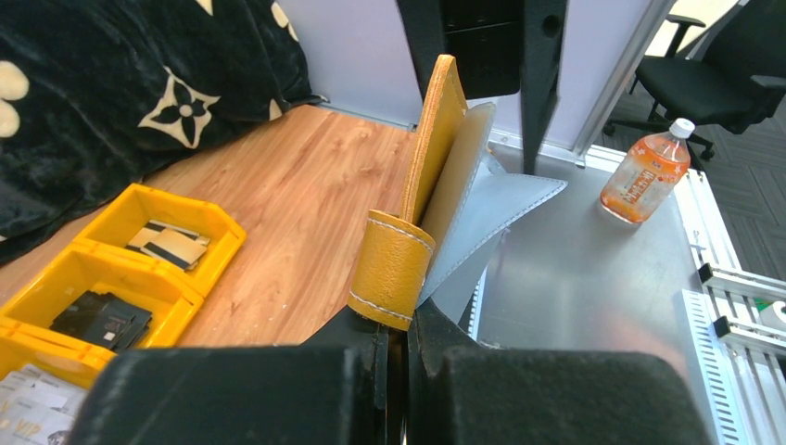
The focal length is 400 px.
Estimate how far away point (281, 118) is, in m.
0.864
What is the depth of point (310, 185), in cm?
74.4
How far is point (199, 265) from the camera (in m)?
0.602
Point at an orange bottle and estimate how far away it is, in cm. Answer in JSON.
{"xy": [653, 167], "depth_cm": 67.4}
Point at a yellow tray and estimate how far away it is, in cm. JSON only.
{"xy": [143, 204], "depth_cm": 61.2}
